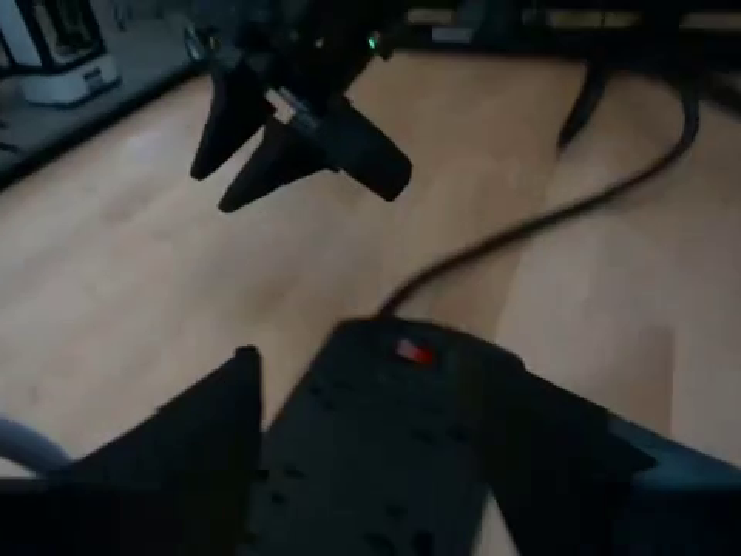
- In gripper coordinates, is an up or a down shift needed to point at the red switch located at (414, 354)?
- down
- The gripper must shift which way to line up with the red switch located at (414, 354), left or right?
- right
